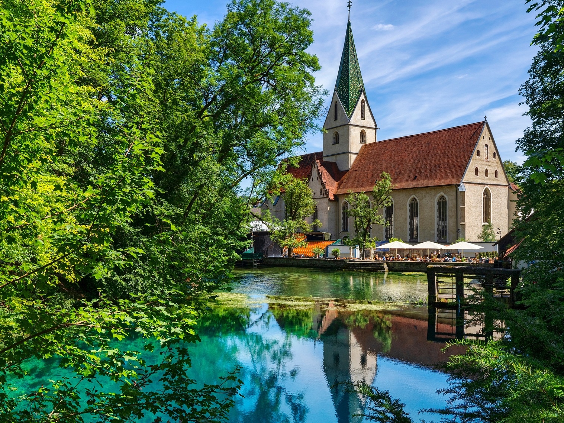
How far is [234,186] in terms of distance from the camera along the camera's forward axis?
15846 millimetres

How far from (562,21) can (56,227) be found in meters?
4.90

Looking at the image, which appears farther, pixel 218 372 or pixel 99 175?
pixel 218 372

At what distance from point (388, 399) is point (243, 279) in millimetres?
27890

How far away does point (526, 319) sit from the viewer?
3440mm

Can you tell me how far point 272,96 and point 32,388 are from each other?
37.6 feet

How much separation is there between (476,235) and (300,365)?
3601 centimetres

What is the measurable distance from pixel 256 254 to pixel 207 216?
30408 millimetres

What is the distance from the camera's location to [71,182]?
457 cm

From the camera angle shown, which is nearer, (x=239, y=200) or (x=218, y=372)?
(x=218, y=372)

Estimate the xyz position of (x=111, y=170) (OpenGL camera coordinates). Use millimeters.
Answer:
(-1367, 333, -3651)

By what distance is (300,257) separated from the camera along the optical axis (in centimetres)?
4167

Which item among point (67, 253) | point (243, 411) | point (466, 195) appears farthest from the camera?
point (466, 195)

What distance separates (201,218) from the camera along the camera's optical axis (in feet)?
45.8

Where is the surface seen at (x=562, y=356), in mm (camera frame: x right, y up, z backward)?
(1829, -943, -2936)

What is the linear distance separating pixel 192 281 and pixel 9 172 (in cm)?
292

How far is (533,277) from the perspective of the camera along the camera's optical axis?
10238 mm

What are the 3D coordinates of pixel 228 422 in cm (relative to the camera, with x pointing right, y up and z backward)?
(-97, -384, -828)

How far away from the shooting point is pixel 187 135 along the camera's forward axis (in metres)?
13.1

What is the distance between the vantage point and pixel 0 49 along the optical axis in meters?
2.86

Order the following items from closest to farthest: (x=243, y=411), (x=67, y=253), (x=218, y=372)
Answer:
1. (x=67, y=253)
2. (x=243, y=411)
3. (x=218, y=372)

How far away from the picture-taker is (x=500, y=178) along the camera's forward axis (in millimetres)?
45243

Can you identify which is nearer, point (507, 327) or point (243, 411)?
point (507, 327)
